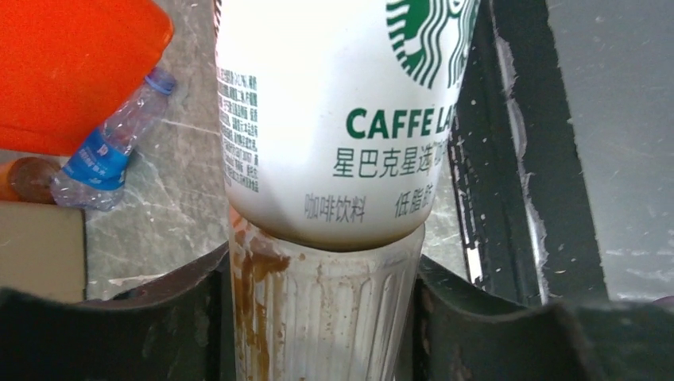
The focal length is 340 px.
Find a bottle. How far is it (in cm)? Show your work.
Location: (87, 184)
Opposite edges: (72, 206), (175, 84)
Span in the image = sqrt((175 - 72)^2 + (206 - 84)^2) = 160 px
True span: about 19.1 cm
Distance = focal length * true span / span in the image = 340 * 19.1 / 160 = 40.6 cm
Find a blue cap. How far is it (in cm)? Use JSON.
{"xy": [160, 79], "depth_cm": 40.8}
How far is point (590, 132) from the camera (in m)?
0.33
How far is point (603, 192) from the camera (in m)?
0.32
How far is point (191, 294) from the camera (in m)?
0.08
